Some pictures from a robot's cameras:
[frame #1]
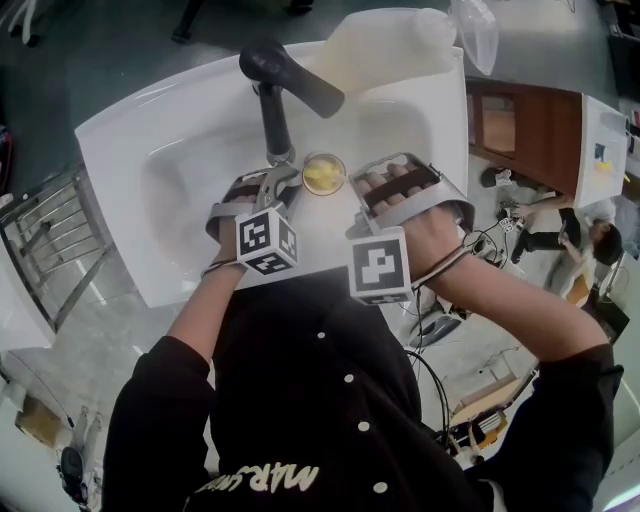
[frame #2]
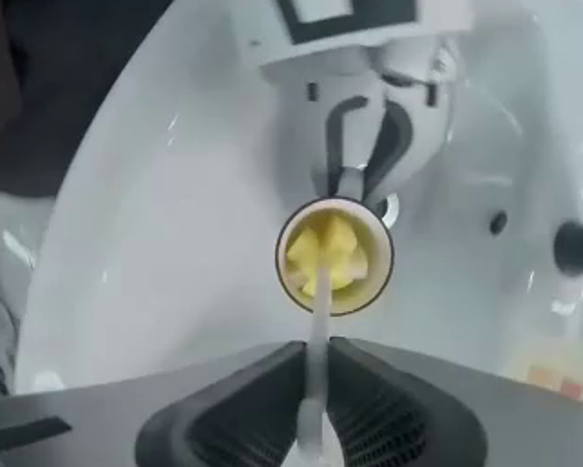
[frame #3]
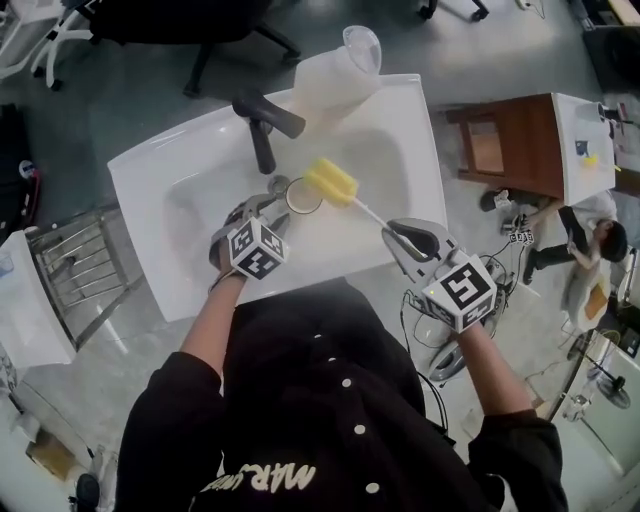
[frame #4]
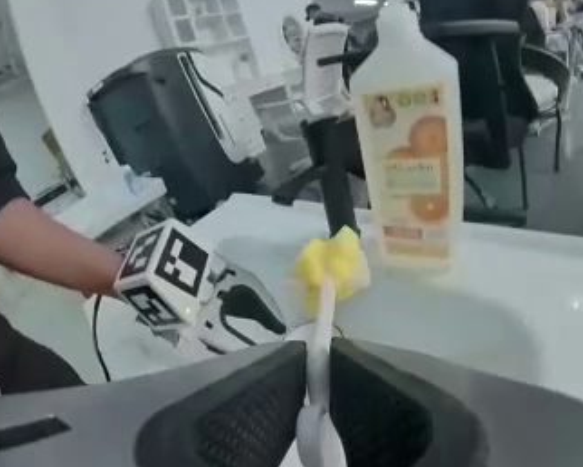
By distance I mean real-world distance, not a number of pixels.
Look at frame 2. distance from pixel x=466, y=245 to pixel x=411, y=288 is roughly 71 mm
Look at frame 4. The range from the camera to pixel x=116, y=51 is 1919 mm.
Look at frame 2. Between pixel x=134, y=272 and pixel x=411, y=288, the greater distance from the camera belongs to pixel x=411, y=288.
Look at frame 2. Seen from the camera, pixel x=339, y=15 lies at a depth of 76 mm.
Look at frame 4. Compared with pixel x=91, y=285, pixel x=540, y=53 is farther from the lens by 266 mm.
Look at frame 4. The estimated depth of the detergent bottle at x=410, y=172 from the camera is 241 mm.
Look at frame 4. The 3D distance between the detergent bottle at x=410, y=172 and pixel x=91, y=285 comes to 352 mm.
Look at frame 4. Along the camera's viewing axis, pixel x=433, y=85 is 184 mm out.
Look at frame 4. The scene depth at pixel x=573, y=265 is 218 mm.
